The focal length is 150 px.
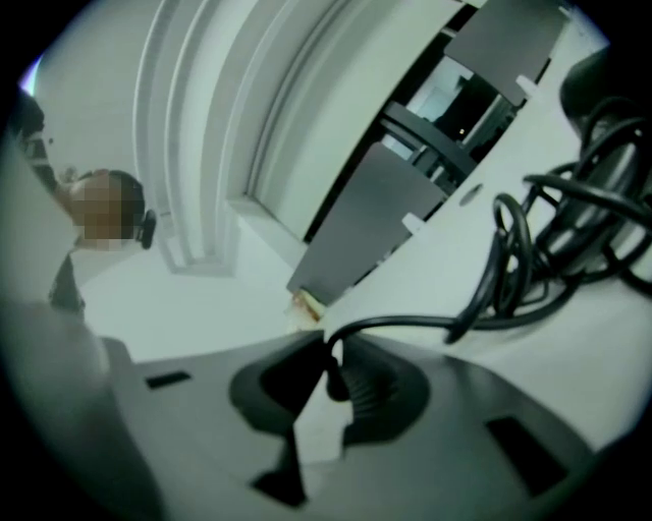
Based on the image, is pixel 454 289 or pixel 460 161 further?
pixel 460 161

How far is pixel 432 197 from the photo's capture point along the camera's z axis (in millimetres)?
347

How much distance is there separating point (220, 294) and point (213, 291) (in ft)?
0.261

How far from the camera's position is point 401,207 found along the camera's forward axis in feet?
1.299

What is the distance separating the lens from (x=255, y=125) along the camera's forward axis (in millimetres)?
707

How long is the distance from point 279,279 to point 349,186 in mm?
783

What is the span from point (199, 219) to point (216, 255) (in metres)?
0.491

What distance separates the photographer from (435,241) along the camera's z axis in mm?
264

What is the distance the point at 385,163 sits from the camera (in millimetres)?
365

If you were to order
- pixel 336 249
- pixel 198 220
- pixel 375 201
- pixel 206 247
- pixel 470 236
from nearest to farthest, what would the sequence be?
pixel 470 236 → pixel 375 201 → pixel 336 249 → pixel 198 220 → pixel 206 247

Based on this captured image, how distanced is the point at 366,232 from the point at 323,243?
0.176 metres

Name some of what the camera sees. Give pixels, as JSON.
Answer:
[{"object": "strip", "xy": [313, 436]}, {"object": "black cord", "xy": [490, 291]}, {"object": "black plug", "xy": [333, 384]}]

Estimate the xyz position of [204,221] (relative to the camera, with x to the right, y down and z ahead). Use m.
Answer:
(-1.120, -0.311, 1.117)

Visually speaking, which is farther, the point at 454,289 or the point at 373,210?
the point at 373,210

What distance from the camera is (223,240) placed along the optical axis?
1249 mm

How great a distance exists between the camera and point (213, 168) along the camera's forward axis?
0.853 metres

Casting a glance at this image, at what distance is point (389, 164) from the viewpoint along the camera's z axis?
1.183 feet

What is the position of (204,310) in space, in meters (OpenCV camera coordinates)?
(-1.127, 0.486, 1.099)
